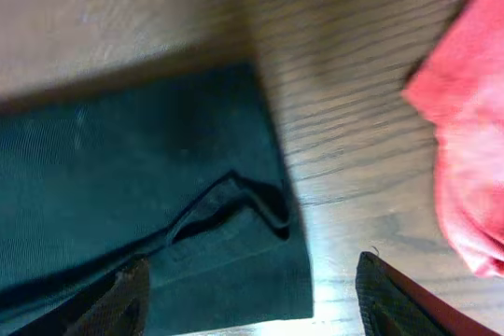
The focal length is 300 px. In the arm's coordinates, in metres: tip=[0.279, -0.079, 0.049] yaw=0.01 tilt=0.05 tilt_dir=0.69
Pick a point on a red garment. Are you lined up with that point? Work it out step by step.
Red garment: at (496, 160)
Spot straight below the gripper: (245, 186)
Error right in the image: about 0.121 m
Error up in the image: about 0.016 m
Image right, in the arm's axes = (cos(yaw), sin(yaw)) = (cos(0.01), sin(0.01)) = (1.000, 0.010)
Image up, in the arm's axes = (-sin(yaw), cos(yaw)) = (-0.010, 1.000)
Move = error right * image right + error up * image up = 0.121 * (1.000, 0.010) + 0.016 * (-0.010, 1.000) = (0.121, 0.017) m
New position = tip + move = (0.279, -0.079) + (0.121, 0.017) = (0.400, -0.062) m
Distance to move = sqrt(0.121^2 + 0.017^2) = 0.122 m
Lined up (within 0.02 m)? 0.122 >= 0.02, so no
